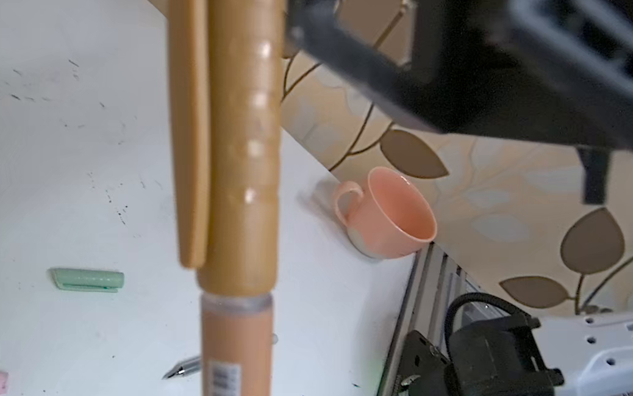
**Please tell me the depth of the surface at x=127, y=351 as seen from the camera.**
12.1 inches

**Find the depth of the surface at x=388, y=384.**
18.7 inches

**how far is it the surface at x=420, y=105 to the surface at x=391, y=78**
0.7 inches

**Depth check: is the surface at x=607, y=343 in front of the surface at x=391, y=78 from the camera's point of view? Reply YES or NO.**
NO

